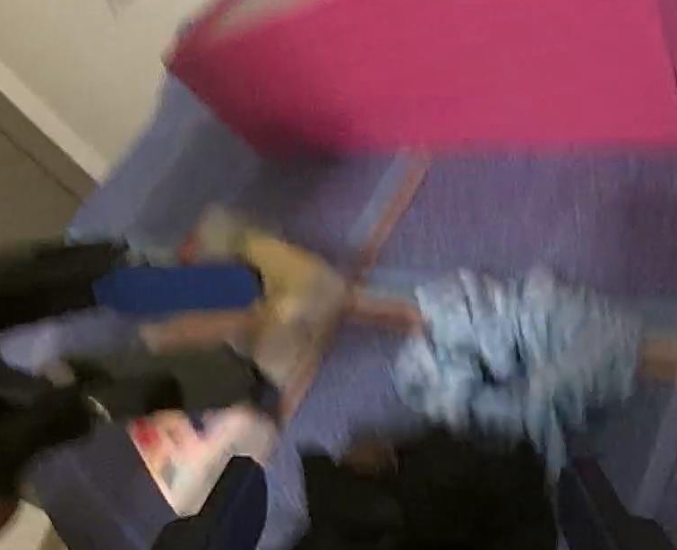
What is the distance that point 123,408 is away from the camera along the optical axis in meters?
0.14

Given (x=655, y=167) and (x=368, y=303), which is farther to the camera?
(x=368, y=303)

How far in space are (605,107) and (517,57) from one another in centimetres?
4.0

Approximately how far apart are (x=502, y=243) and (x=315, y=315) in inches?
3.53

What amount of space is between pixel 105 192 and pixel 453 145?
1.536ft

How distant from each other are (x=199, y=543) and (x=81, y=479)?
10.78 inches

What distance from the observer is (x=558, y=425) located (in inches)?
6.12

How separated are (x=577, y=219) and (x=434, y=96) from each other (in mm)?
87

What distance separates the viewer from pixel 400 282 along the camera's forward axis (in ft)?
0.80

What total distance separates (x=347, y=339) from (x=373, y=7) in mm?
142

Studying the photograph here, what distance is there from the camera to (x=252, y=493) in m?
0.10

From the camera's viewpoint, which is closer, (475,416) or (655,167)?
(475,416)

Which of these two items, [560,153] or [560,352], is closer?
[560,352]

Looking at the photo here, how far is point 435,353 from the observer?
187 millimetres

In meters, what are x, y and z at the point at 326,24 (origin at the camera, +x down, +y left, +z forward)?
(-0.112, 0.008, 0.229)

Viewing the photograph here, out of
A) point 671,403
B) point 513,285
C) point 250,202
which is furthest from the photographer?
point 250,202

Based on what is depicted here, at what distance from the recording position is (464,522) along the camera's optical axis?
0.14m

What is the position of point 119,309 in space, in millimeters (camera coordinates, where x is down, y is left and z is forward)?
(11, 82, 194)

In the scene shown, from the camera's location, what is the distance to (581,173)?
0.719 ft

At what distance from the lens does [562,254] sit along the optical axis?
20.0cm

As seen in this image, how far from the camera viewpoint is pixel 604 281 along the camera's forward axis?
182 millimetres

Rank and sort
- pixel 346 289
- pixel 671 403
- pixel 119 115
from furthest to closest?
pixel 119 115 > pixel 346 289 > pixel 671 403

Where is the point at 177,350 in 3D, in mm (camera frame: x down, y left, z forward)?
(20, 44, 144)
